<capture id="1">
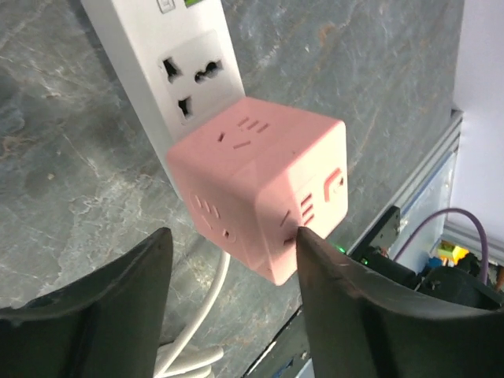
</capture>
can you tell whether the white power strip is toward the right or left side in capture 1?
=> left
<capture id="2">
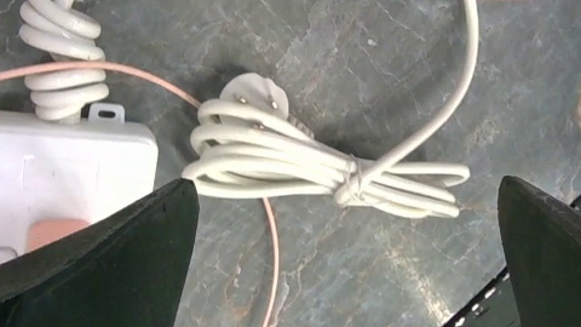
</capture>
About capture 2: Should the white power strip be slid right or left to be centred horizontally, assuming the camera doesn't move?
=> right
